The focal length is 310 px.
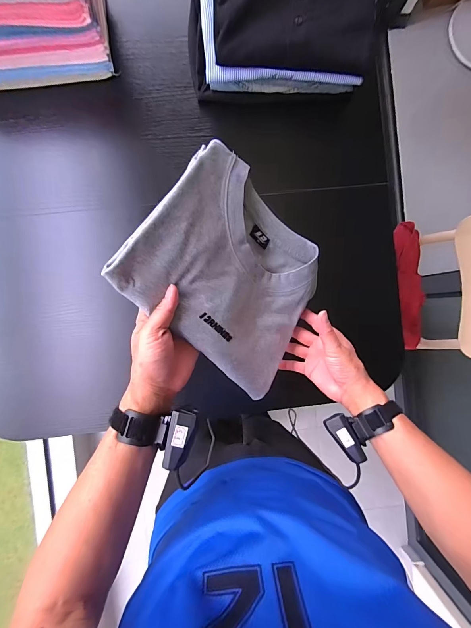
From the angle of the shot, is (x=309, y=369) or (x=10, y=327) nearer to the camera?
(x=309, y=369)

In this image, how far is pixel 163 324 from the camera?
1.175 feet

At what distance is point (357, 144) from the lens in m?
0.669

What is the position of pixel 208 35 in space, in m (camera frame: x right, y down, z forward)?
(-0.048, -0.500, 0.561)

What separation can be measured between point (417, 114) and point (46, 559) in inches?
84.81

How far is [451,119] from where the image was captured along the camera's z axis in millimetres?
1616

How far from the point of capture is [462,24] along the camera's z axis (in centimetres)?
134.6

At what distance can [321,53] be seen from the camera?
56.1 cm

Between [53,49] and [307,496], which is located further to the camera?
[53,49]

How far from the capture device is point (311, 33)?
0.545 m

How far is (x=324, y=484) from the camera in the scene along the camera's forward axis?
0.501 metres

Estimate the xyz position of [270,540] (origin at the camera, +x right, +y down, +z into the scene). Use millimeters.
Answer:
(35, 230, 318)

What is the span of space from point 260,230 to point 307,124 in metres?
0.360

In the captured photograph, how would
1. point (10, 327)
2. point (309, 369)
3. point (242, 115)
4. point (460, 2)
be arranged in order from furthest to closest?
1. point (460, 2)
2. point (10, 327)
3. point (242, 115)
4. point (309, 369)

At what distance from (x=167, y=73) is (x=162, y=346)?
0.607 metres

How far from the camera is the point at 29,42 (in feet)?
1.810

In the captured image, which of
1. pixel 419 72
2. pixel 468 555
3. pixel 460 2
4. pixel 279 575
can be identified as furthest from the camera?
pixel 419 72

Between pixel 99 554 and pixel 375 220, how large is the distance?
0.716 metres

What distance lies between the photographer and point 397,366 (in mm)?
663

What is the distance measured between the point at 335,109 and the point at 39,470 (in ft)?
5.000

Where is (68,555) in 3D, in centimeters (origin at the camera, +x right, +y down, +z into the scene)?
(-16.3, 23.6, 30.5)

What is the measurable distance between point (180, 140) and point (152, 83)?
12.4cm

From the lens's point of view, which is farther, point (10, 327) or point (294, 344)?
point (10, 327)
